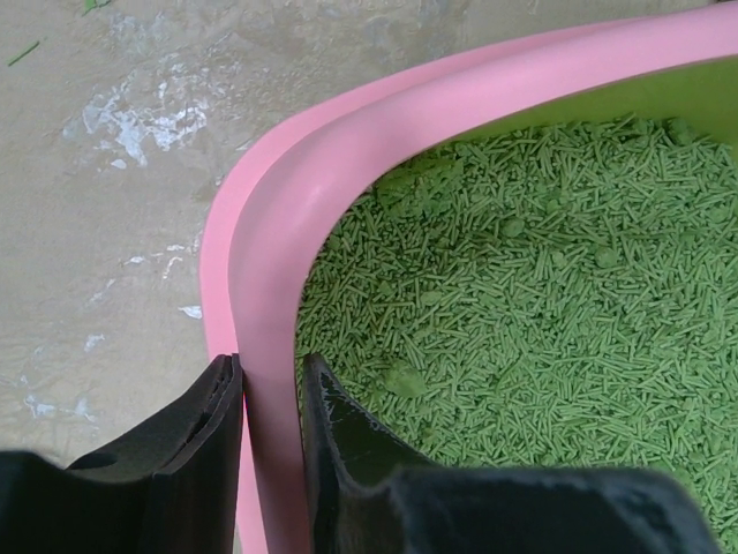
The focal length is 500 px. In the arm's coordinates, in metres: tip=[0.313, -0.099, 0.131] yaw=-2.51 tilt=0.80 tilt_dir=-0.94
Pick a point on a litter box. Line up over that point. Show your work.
Litter box: pixel (690, 64)
Spot straight below the gripper: (275, 365)
Offset right in the picture: about 0.101 m
Offset up in the picture: about 0.079 m
Picture right, in the arm's axes = (cos(yaw), sin(yaw)) = (cos(-2.51), sin(-2.51)) = (-0.807, -0.590)
Picture up, in the arm's axes = (-sin(yaw), cos(yaw)) = (0.590, -0.807)
Move = offset right * picture right + offset up * picture up = 0.101 * (-0.807, -0.590) + 0.079 * (0.590, -0.807) = (-0.035, -0.123) m
Target = tip + move = (0.313, -0.099) + (-0.035, -0.123) = (0.278, -0.222) m
Distance to move = sqrt((-0.035)^2 + (-0.123)^2) = 0.128 m
Already lined up (within 0.02 m)? 0.128 >= 0.02, so no
